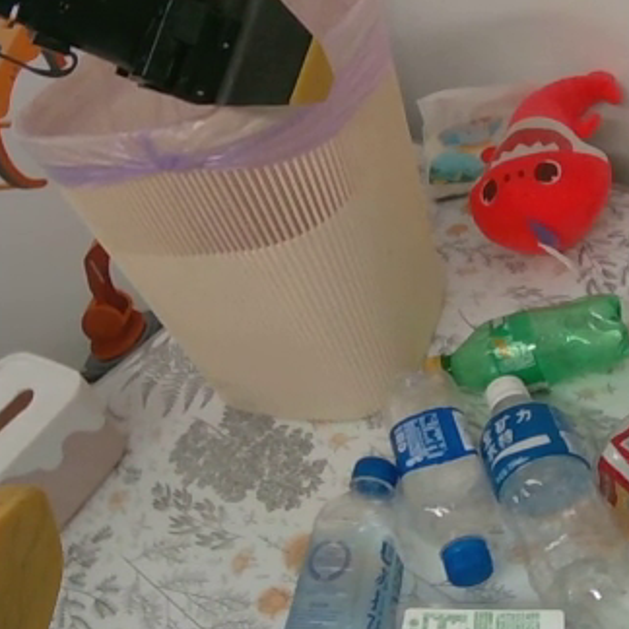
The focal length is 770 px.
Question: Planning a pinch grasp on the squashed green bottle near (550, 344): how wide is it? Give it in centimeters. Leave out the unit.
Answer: 5.8

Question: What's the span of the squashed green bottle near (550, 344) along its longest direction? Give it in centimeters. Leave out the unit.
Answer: 13.5

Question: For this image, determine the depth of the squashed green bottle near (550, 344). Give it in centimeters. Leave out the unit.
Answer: 56.6

